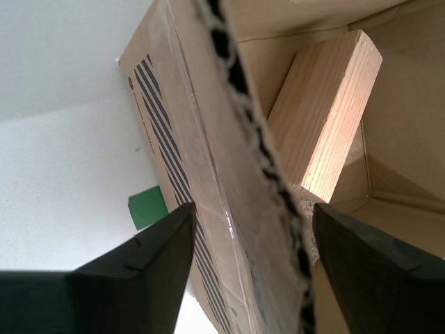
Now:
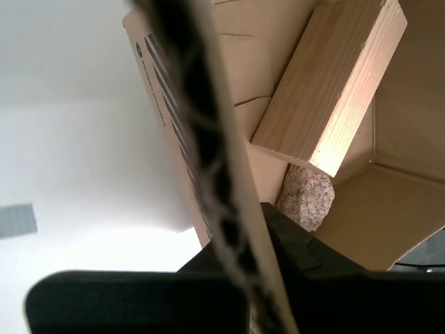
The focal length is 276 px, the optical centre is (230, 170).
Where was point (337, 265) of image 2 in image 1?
on the gripper
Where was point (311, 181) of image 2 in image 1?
[309, 212]
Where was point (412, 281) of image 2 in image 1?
on the gripper
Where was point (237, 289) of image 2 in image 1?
on the gripper
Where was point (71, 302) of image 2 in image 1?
on the gripper
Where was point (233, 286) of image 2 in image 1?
on the gripper
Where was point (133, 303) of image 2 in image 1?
on the gripper
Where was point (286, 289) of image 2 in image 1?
on the gripper
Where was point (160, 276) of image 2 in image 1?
on the gripper
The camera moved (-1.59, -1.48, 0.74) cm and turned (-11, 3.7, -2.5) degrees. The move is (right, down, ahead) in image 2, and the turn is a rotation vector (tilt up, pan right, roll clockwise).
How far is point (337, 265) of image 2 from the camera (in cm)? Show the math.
In image 1: it moves with the camera, so can't triangulate
Depth ≈ 5.9 cm
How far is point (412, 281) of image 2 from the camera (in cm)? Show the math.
In image 1: it moves with the camera, so can't triangulate
Depth ≈ 3.4 cm
